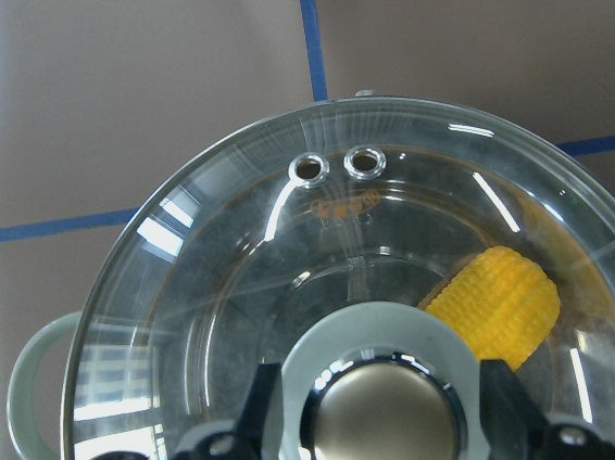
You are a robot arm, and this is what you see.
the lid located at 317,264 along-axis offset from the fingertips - 10.5 centimeters
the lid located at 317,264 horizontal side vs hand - left
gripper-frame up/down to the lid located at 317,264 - up: 1.5 centimeters
